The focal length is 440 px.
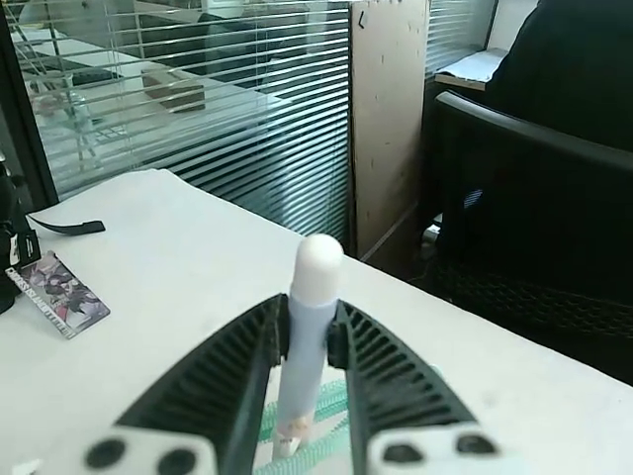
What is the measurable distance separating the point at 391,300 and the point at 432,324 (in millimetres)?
55

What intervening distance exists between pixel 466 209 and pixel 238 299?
0.375 m

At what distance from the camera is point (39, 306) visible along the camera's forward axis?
18.70 inches

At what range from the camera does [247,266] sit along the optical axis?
1.894ft

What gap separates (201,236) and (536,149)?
0.454m

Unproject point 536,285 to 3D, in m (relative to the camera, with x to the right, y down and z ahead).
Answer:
(0.328, 0.074, 0.696)

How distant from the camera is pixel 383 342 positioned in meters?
0.113

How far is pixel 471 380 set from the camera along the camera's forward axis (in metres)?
0.454

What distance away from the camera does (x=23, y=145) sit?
627 millimetres

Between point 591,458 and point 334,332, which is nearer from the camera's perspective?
point 334,332

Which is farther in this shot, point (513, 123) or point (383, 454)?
point (513, 123)

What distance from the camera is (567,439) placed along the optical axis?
1.364ft

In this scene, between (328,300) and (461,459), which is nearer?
(461,459)

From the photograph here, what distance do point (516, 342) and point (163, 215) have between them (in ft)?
1.666

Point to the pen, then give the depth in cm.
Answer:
[312,328], 13.5 cm

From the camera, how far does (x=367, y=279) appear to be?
0.560 meters

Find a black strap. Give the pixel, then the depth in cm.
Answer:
(64, 228), 60.6 cm

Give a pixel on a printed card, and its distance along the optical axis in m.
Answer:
(58, 291), 0.494 m

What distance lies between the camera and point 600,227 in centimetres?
58.8

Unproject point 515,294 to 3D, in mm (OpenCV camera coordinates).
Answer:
(298, 88, 701)
